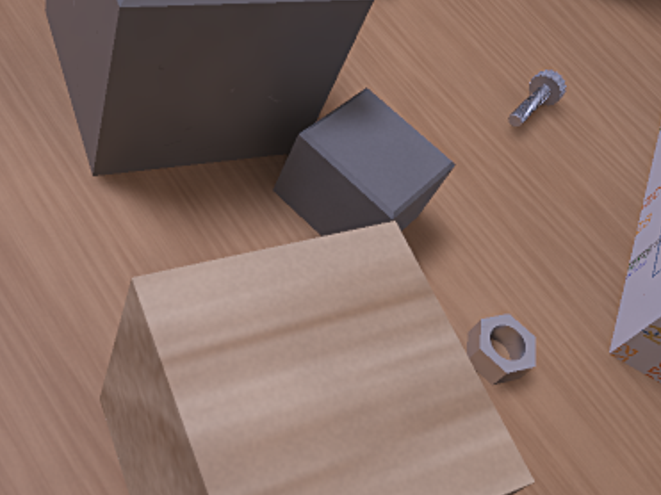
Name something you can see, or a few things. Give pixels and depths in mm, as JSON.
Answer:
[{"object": "nut", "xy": [510, 340], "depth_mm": 187}, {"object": "cube", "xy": [294, 424], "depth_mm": 113}, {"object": "bolt", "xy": [540, 95], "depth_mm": 232}, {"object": "block", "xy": [360, 170], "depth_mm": 173}]

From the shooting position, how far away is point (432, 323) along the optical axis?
0.425ft

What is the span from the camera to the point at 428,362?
126mm

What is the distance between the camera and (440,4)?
25.1 cm

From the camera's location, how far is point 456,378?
0.413 ft

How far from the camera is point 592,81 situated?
25.4 centimetres

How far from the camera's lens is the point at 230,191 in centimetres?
18.8

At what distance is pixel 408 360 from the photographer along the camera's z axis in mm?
125
